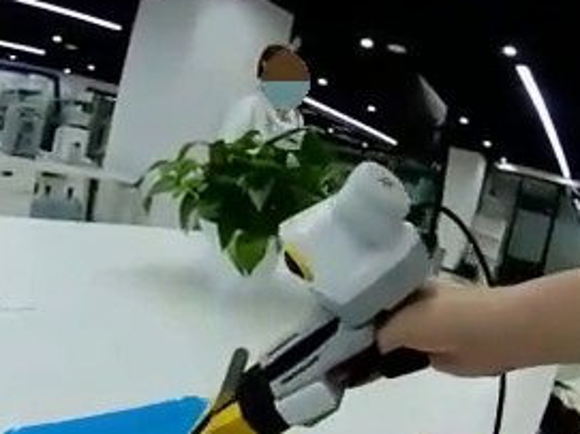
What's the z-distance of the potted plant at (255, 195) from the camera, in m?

0.717 meters.

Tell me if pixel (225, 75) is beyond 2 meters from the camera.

Yes.

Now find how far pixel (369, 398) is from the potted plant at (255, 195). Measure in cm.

35.6 centimeters.

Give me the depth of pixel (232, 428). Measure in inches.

9.3 inches.

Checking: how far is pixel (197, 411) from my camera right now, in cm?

32.7 centimeters.

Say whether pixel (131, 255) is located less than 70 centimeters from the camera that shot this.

No.

